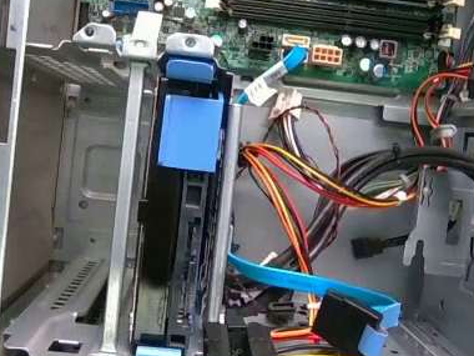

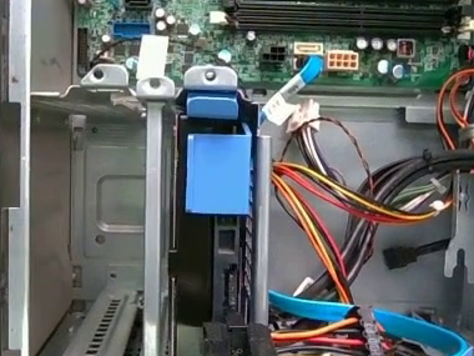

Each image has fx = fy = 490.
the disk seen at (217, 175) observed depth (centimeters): 16.2
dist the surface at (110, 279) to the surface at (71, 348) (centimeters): 9.0
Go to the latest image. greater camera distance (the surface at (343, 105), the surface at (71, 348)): surface at (343, 105)
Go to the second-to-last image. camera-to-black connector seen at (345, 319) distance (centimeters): 14.1
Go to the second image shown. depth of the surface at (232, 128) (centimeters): 16.9
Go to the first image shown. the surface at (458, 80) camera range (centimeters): 31.3
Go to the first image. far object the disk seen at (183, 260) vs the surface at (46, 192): surface at (46, 192)
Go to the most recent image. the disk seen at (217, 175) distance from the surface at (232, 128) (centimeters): 1.8
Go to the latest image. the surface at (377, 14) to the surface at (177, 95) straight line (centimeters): 18.7
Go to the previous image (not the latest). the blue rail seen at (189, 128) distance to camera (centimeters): 17.6
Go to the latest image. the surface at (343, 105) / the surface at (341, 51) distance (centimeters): 3.9
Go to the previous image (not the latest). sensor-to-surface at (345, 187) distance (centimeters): 27.1
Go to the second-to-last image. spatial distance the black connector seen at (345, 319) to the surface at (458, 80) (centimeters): 22.7
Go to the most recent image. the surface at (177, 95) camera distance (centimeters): 15.9
